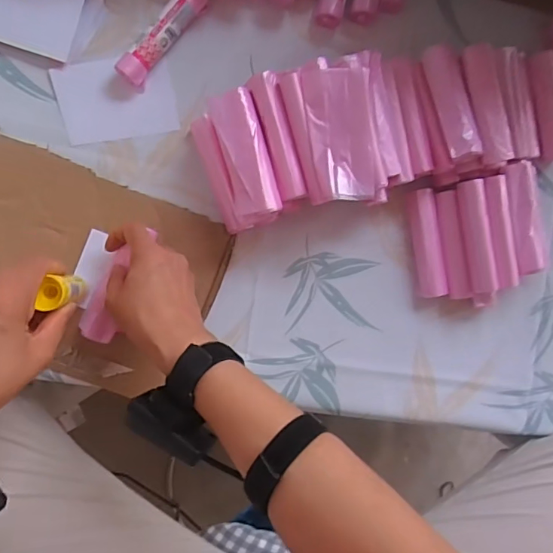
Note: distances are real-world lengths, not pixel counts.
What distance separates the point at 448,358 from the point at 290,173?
286 mm

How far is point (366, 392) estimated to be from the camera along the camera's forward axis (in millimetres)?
538

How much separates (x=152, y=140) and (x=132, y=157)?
0.028 metres

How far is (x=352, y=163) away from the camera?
44.2 centimetres

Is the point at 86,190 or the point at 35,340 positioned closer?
the point at 35,340

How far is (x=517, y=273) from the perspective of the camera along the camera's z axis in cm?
51.3

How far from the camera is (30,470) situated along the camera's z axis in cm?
46.1

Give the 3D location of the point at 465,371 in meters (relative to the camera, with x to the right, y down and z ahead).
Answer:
(0.223, 0.112, 0.559)

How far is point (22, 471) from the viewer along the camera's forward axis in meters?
0.457

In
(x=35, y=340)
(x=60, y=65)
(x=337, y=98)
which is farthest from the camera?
(x=60, y=65)

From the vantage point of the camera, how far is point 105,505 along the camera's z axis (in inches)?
18.78

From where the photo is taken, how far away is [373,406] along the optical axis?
0.539 m

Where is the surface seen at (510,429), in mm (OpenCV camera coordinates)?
(279, 183, 566)

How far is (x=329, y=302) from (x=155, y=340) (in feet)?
0.751

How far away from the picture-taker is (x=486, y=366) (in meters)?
0.562

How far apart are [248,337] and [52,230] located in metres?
0.228

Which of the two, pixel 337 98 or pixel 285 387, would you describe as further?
pixel 285 387

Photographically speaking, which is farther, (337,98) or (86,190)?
(86,190)

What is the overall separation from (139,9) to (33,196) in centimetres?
22.4

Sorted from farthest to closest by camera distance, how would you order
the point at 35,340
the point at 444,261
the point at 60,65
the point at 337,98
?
the point at 444,261 > the point at 60,65 > the point at 337,98 > the point at 35,340

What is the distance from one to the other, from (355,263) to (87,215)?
0.290 m

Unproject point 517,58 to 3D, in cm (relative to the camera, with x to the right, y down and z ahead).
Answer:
(26.9, -24.4, 53.2)

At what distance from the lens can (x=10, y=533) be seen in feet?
1.431
